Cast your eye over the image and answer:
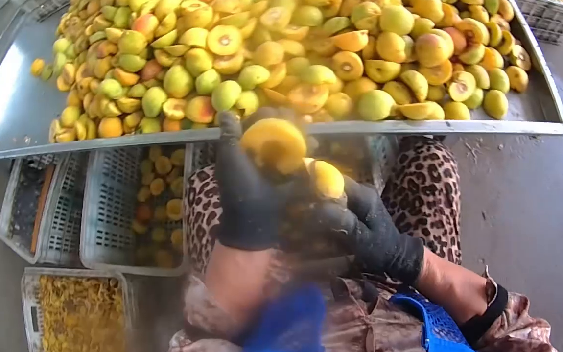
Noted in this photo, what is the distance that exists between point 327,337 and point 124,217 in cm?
85.0

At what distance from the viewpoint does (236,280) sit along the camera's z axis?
1.007 feet

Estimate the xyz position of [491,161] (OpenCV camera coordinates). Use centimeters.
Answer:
(72.0, -4.7, 85.3)

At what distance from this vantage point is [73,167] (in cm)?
87.6

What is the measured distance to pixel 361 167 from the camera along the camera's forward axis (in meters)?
0.90

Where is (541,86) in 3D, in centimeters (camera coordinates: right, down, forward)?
(60.9, -20.7, 48.3)

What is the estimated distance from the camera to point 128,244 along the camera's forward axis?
0.90m

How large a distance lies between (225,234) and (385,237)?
16.6cm

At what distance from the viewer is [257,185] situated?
307 mm

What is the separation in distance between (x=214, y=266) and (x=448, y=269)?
0.859 feet

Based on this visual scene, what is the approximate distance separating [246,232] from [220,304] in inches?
3.45

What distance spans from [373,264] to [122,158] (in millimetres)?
903

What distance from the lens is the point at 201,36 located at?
1.728 ft

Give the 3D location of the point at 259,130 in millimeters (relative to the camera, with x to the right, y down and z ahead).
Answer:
(-23, -48, 319)

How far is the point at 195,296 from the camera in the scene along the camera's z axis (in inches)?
12.27

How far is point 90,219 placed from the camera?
2.381 feet

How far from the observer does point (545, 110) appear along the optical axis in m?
0.47
